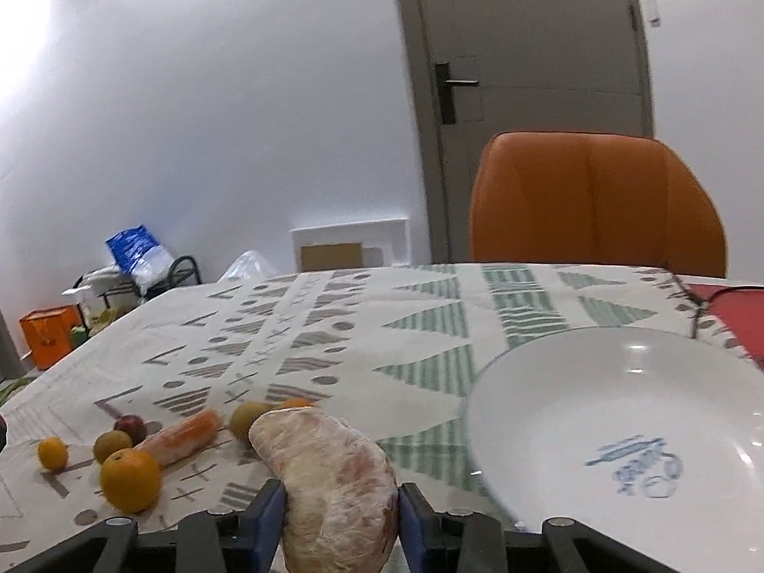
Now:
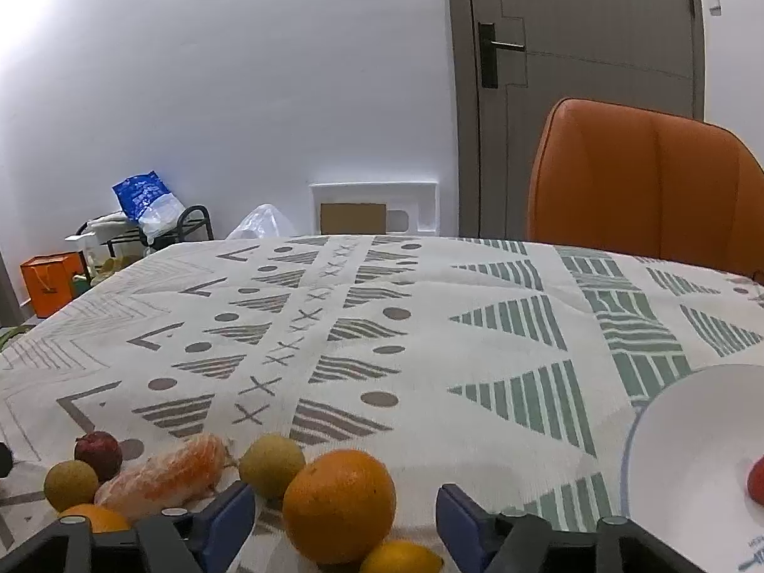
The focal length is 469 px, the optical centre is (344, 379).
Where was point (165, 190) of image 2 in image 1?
[155, 242]
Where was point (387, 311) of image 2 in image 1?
[337, 325]
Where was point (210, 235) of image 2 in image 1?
[199, 282]
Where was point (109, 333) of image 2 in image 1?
[128, 357]
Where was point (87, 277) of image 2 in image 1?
[85, 329]
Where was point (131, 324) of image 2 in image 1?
[145, 349]
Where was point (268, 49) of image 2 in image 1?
[243, 104]
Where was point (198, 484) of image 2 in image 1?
[202, 438]
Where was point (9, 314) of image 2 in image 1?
[10, 368]
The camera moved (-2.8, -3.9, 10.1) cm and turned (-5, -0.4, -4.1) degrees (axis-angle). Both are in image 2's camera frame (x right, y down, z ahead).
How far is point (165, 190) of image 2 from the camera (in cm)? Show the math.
In image 1: (155, 242)
Lens distortion: too large to triangulate
Depth by eye ≈ 174.9 cm
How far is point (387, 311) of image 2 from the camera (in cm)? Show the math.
In image 1: (337, 325)
Lens distortion: small
Corrected for the turn = (337, 325) rotated by (5, 0.4, 4.1) degrees = (346, 283)
Parallax in x = 346 − 387 = -41 px
Pixels from centre = 346 − 344 = 2 px
Depth = (focal length × move right − pixels from centre × move ahead) / parallax = (469 × (-2.8) − 2 × 10.1) / (-41) = (-1313.2 − 20.2) / (-41) = -1333.4 / (-41) = 32.5 cm
